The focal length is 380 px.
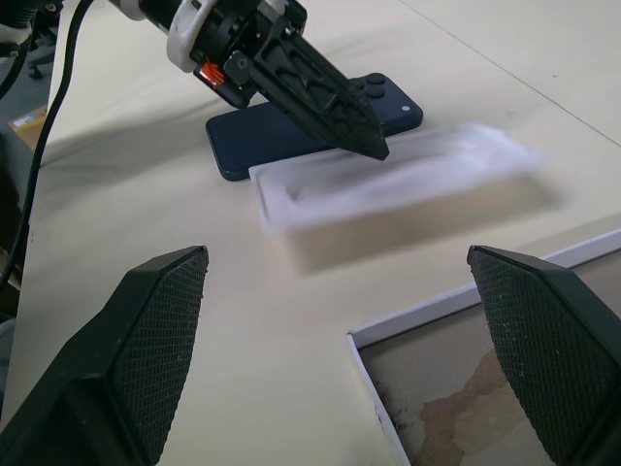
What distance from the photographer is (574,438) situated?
6.4 centimetres

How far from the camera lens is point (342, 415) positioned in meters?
0.158

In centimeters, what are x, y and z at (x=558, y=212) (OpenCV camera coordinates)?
(14.6, -1.2, 21.9)

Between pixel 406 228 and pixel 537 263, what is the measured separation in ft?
0.463

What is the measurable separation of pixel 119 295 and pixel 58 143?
12.70 inches

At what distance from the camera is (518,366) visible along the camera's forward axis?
0.081m

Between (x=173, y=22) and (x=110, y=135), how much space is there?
167mm

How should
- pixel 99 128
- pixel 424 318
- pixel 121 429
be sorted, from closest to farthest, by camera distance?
1. pixel 121 429
2. pixel 424 318
3. pixel 99 128

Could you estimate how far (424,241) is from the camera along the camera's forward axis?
214 mm

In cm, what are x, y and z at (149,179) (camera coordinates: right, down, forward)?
(-11.3, -3.9, 27.7)

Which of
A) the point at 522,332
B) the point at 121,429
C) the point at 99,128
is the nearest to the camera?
the point at 121,429

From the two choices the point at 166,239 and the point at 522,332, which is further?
the point at 166,239

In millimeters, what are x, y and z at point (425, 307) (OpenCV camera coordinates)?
(55, 34, 174)

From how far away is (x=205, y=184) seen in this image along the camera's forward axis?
26.3cm

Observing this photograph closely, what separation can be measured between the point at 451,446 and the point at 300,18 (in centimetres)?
21.4

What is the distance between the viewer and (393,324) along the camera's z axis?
0.571 feet

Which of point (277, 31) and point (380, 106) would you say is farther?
point (380, 106)

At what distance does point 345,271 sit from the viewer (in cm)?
20.6

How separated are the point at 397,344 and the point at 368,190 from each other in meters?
0.103

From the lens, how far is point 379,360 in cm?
16.9

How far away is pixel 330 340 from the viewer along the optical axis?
17.9 cm

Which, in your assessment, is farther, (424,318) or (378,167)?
(378,167)

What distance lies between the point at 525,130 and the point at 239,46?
207 millimetres
